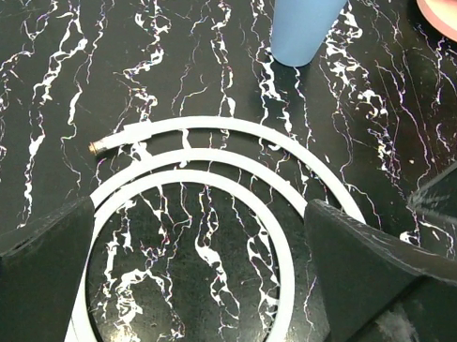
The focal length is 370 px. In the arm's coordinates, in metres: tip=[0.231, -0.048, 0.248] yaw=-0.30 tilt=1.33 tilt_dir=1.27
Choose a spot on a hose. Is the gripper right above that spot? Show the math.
Hose: pixel (212, 123)
Going straight down, the gripper lands at: (197, 287)
Offset right in the image ≈ 0.015 m
Offset up in the image ≈ 0.189 m
Image right, in the arm's axes = (cos(yaw), sin(yaw)) = (cos(-0.30), sin(-0.30)) = (0.955, -0.296)
Image up, in the arm's axes = (-sin(yaw), cos(yaw)) = (0.296, 0.955)
Move = offset right × image right + offset up × image up = 0.015 × (0.955, -0.296) + 0.189 × (0.296, 0.955) = (0.070, 0.176) m
Goal = tip + move = (0.231, -0.048) + (0.070, 0.176) = (0.301, 0.128) m
Length of the move = √(0.070² + 0.176²) = 0.189 m
Lined up (within 0.02 m)? 0.189 ≥ 0.02, so no
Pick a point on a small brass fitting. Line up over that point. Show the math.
Small brass fitting: pixel (98, 147)
Going straight down, the gripper lands at: (197, 287)
Offset right in the image ≈ -0.115 m
Offset up in the image ≈ 0.146 m
Image right, in the arm's axes = (cos(yaw), sin(yaw)) = (cos(-0.30), sin(-0.30)) = (0.955, -0.296)
Image up, in the arm's axes = (-sin(yaw), cos(yaw)) = (0.296, 0.955)
Move = offset right × image right + offset up × image up = -0.115 × (0.955, -0.296) + 0.146 × (0.296, 0.955) = (-0.067, 0.173) m
Goal = tip + move = (0.231, -0.048) + (-0.067, 0.173) = (0.164, 0.125) m
Length of the move = √((-0.067)² + 0.173²) = 0.186 m
Lined up to begin with (within 0.02 m)? 0.186 ≥ 0.02, so no
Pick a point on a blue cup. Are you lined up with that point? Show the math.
Blue cup: pixel (312, 1)
Going straight down, the gripper lands at: (197, 287)
Offset right in the image ≈ 0.115 m
Offset up in the image ≈ 0.271 m
Image right, in the arm's axes = (cos(yaw), sin(yaw)) = (cos(-0.30), sin(-0.30)) = (0.955, -0.296)
Image up, in the arm's axes = (-sin(yaw), cos(yaw)) = (0.296, 0.955)
Move = offset right × image right + offset up × image up = 0.115 × (0.955, -0.296) + 0.271 × (0.296, 0.955) = (0.190, 0.225) m
Goal = tip + move = (0.231, -0.048) + (0.190, 0.225) = (0.421, 0.177) m
Length of the move = √(0.190² + 0.225²) = 0.294 m
Lined up (within 0.02 m)? 0.294 ≥ 0.02, so no
